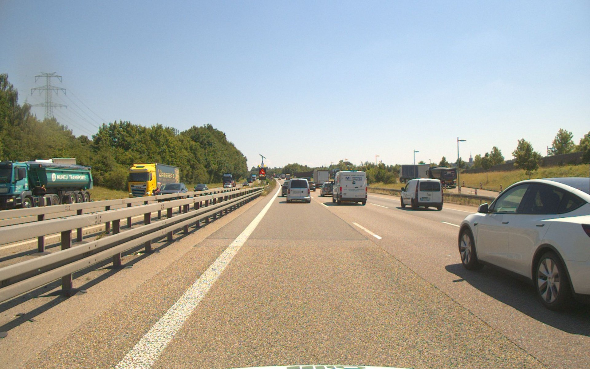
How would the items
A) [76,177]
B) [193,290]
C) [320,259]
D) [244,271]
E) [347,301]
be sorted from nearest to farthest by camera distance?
[347,301]
[193,290]
[244,271]
[320,259]
[76,177]

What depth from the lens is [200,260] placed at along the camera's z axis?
9.68m

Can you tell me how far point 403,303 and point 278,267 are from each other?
319 cm

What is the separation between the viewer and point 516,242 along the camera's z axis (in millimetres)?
7257

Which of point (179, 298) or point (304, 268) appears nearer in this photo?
point (179, 298)

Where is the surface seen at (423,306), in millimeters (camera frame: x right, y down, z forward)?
(1583, 1515, 6332)

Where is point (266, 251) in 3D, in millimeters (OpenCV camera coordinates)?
(-756, 1493, 11124)

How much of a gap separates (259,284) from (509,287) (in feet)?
12.4

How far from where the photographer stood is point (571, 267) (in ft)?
19.1

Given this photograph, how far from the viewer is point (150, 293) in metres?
6.85

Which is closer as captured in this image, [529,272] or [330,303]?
[330,303]

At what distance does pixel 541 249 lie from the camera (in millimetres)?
6559

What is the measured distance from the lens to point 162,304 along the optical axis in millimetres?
6233

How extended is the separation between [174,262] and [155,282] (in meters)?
1.87

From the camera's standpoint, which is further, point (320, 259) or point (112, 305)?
point (320, 259)

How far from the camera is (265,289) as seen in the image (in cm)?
723

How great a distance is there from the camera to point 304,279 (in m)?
7.97

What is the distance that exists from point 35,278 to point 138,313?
118cm

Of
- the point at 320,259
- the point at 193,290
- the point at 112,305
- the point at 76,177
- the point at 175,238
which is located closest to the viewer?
the point at 112,305

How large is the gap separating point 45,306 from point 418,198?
24362 millimetres

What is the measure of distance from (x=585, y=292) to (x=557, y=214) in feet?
3.70

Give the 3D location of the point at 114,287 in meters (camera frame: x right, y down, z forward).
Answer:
(-2.69, 1.47, 7.20)

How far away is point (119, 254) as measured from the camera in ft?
28.3
